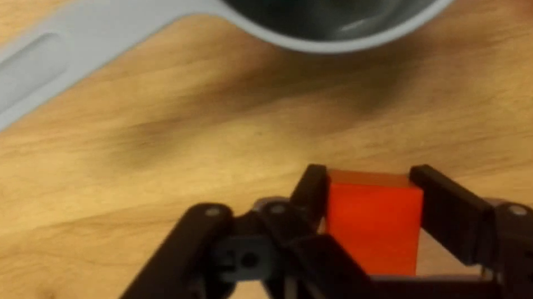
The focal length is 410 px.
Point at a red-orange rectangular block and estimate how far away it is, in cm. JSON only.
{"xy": [375, 199], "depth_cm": 14.3}
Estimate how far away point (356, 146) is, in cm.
16.8
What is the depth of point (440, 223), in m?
0.152
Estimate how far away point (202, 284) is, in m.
0.103
